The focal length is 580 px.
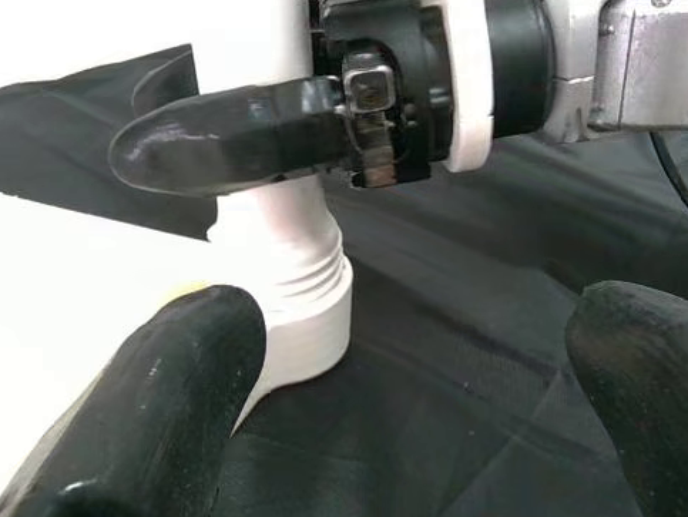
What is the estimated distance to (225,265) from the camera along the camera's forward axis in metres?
0.230

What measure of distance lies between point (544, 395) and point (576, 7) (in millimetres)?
164

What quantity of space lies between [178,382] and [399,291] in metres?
0.239

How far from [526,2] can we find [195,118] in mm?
98

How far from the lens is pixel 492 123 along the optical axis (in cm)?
16.5

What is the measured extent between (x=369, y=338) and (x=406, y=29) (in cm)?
16.2

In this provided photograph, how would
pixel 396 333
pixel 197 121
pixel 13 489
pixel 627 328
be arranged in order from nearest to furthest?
pixel 13 489, pixel 627 328, pixel 197 121, pixel 396 333

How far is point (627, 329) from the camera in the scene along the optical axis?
3.19 inches

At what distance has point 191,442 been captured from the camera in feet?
0.225

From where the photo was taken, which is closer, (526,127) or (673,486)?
(673,486)

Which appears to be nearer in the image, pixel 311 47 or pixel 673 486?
pixel 673 486

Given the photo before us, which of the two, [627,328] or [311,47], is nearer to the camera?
[627,328]

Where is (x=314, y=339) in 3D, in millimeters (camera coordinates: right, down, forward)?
(-12, 32, 231)

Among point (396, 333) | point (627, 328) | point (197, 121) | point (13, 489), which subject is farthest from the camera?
point (396, 333)

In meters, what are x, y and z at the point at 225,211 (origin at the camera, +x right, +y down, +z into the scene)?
(-0.044, -0.017, 0.218)

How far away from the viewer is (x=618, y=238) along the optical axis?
334mm

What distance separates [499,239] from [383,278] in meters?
0.076

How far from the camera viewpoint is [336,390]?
258 mm

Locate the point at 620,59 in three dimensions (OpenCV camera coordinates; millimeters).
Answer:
(82, -59, 168)

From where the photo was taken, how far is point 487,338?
28.1cm

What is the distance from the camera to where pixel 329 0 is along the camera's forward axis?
15.8 centimetres

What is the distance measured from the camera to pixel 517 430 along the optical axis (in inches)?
9.45
